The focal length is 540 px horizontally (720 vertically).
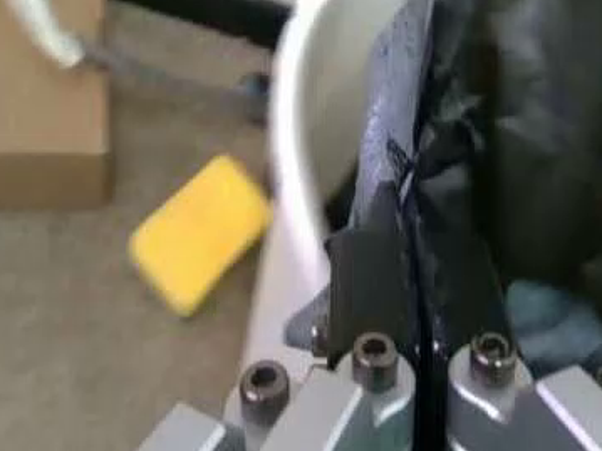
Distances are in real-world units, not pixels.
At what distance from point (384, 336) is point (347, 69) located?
226 mm

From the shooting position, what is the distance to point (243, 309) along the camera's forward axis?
18.80 inches

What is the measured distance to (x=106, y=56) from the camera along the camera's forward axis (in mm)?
472

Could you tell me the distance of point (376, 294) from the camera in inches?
4.03

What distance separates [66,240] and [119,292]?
0.181 ft

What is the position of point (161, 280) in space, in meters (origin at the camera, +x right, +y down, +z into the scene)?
(-0.109, 0.033, 0.443)

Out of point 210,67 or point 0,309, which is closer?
point 0,309

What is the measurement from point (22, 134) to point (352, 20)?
27.4cm

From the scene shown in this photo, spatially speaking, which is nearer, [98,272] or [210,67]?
[98,272]

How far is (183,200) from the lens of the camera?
476 mm

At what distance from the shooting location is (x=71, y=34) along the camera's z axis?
1.462 ft

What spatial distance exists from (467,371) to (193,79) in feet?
1.698

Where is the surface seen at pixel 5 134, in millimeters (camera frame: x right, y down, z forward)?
(-218, -51, 421)

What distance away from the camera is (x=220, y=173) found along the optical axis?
49.7cm

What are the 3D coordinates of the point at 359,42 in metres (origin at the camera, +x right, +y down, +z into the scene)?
(0.034, -0.077, 0.302)

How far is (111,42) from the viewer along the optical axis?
561 millimetres

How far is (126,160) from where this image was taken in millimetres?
506

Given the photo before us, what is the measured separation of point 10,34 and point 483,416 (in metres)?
0.476

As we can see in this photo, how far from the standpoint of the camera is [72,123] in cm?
44.1

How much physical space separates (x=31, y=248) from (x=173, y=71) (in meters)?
0.197
